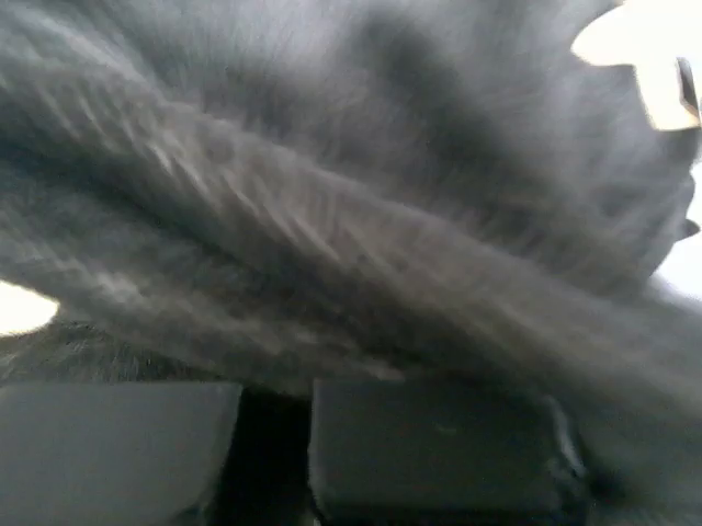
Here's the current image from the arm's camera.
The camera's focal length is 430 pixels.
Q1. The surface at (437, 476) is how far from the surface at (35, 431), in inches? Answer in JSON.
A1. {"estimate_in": 1.2}

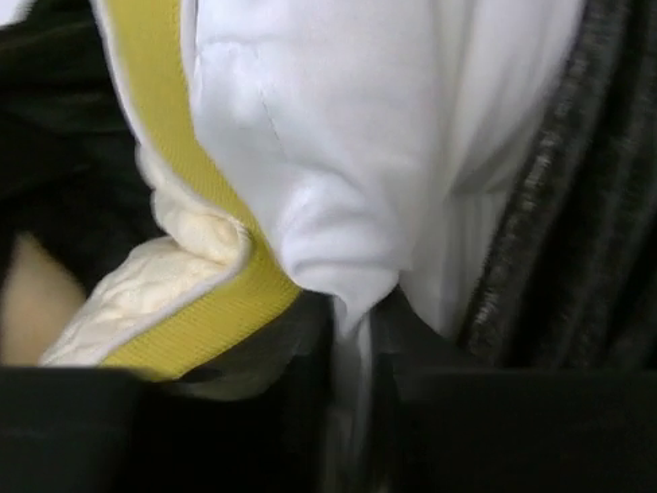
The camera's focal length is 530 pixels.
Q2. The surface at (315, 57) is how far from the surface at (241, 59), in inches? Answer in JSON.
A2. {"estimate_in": 0.6}

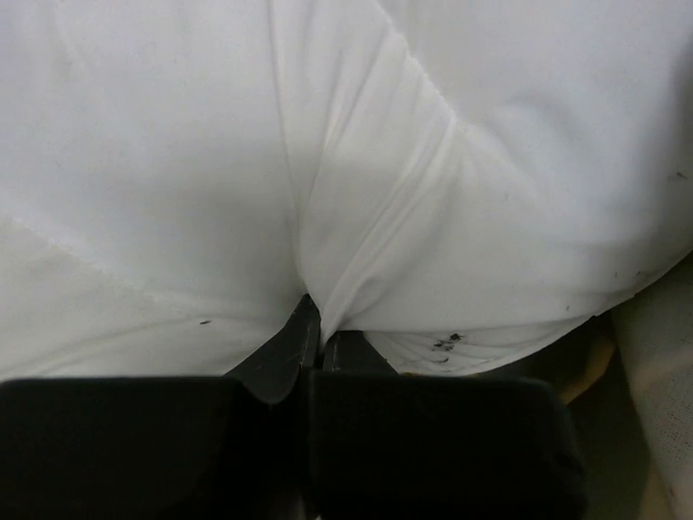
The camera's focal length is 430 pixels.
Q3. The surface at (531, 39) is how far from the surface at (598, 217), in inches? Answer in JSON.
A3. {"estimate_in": 2.5}

